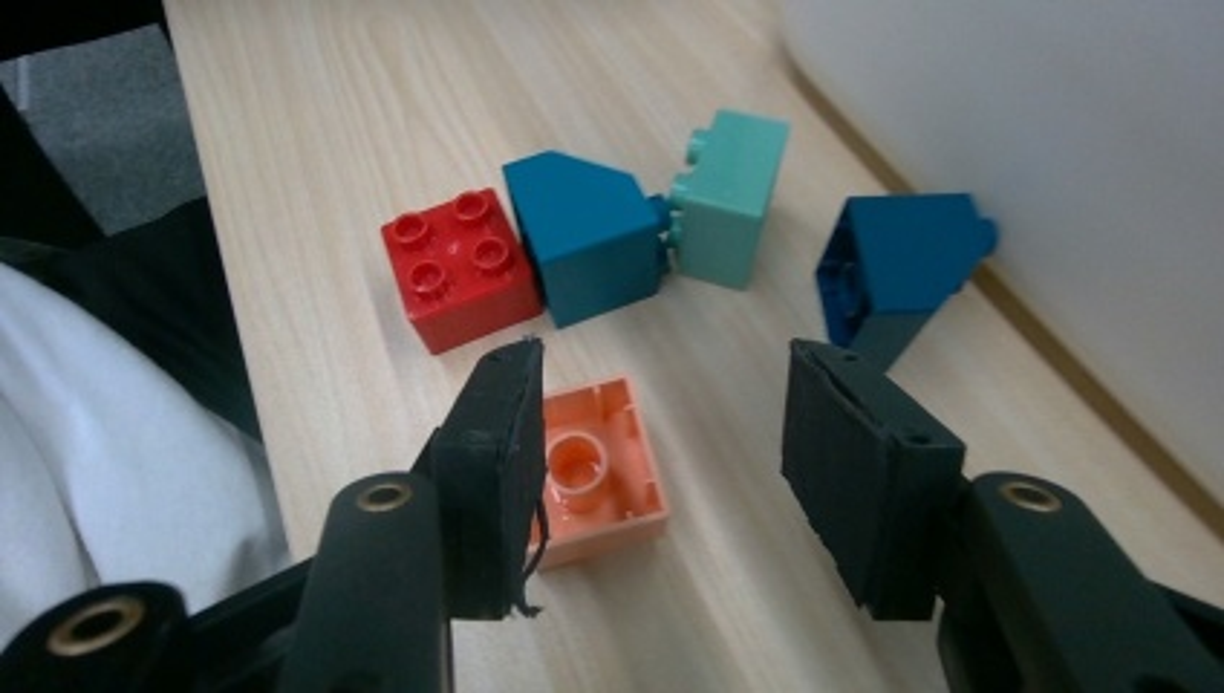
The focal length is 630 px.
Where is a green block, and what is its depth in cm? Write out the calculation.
Location: (726, 192)
Edges: (699, 279), (742, 114)
Size in the image = √((742 − 699)² + (279 − 114)²) = 171 px
Physical size ≈ 4.3 cm
Depth = focal length × physical size ÷ size in the image = 630 × 4.3 ÷ 171 = 15.8 cm
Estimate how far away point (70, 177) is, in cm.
105.1
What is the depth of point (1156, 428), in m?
0.13
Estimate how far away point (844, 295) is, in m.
0.15
